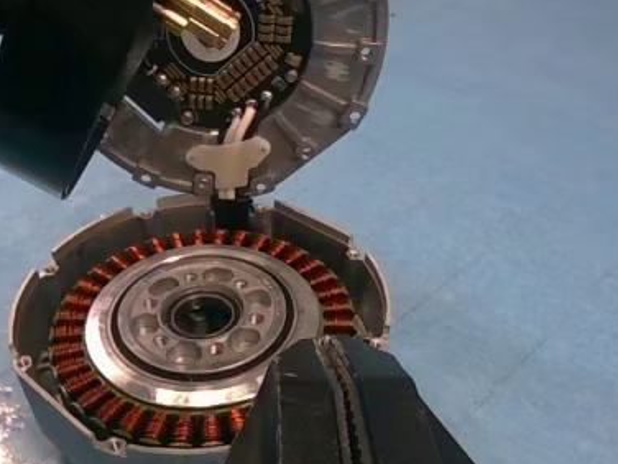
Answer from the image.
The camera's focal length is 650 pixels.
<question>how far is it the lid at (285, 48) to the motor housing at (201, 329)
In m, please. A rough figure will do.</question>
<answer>0.08m.</answer>
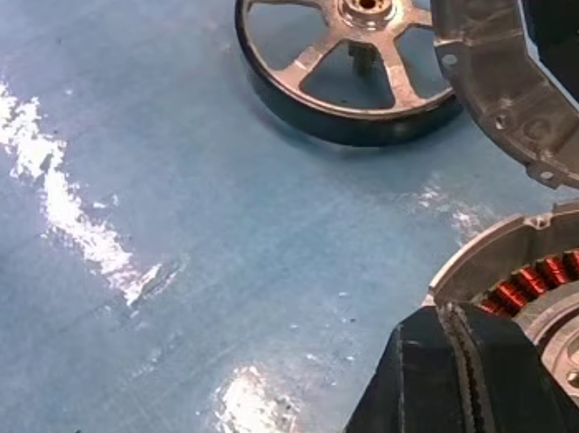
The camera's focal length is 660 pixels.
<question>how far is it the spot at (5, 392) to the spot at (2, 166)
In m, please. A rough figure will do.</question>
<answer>0.09m.</answer>
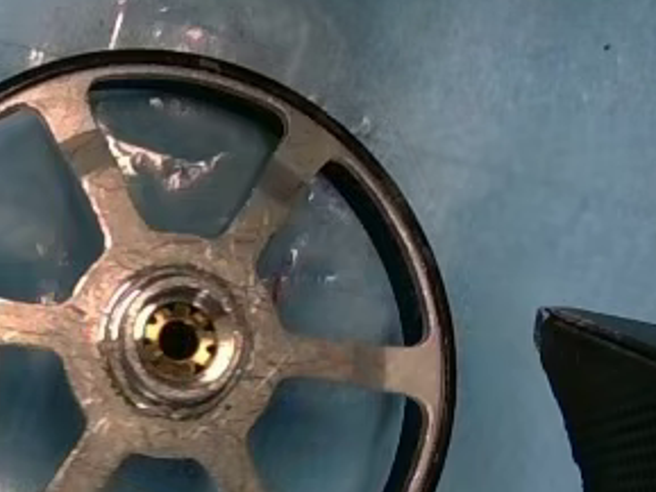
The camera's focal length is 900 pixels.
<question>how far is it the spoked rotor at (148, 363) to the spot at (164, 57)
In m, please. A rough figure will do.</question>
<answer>0.04m.</answer>
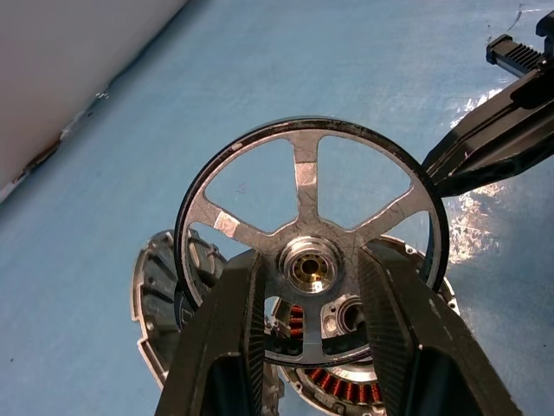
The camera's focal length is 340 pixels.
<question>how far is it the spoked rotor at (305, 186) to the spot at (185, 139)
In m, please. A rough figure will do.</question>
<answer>0.31m.</answer>
